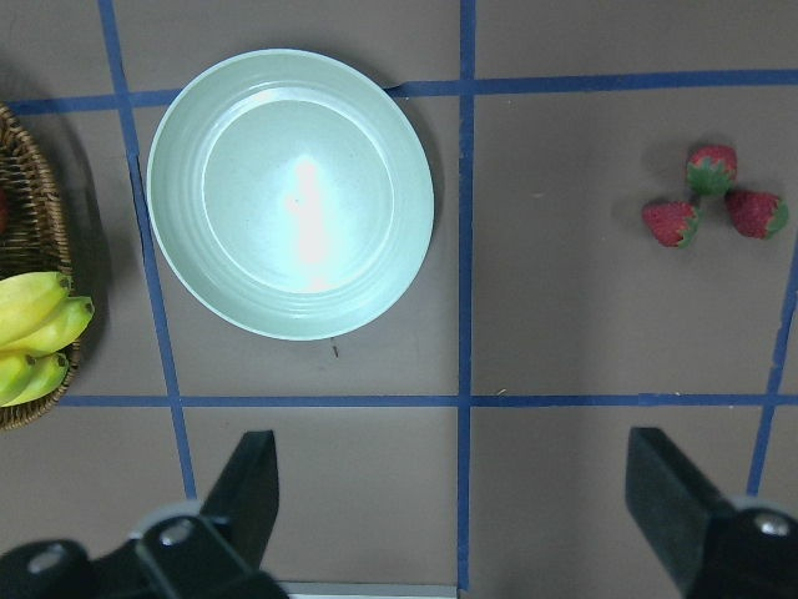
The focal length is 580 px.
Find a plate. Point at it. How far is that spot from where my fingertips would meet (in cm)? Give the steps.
Where the fingertips would meet: pixel (451, 439), depth ≈ 15.9 cm
Plate: pixel (289, 181), depth ≈ 41.0 cm
Forward = object depth − fingertip depth = 41.0 − 15.9 = 25.1 cm
Right of the fingertips ≈ -9.5 cm
Down from the fingertips ≈ -12.0 cm
Total distance = √(forward² + right² + down²) = √(25.1² + (-9.5)² + (-12.0)²) = 29.4 cm
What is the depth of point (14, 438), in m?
0.503
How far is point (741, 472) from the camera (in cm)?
47.8
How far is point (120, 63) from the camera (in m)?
0.395
